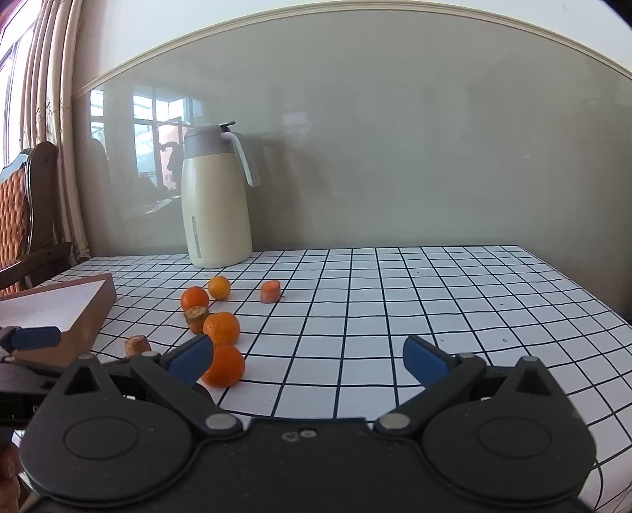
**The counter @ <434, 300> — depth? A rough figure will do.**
14 inches

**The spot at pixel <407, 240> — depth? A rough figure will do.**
24 inches

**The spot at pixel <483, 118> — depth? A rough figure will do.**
19 inches

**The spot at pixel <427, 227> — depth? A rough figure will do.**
23 inches

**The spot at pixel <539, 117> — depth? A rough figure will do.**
18 inches

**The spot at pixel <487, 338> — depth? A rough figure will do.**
10 inches

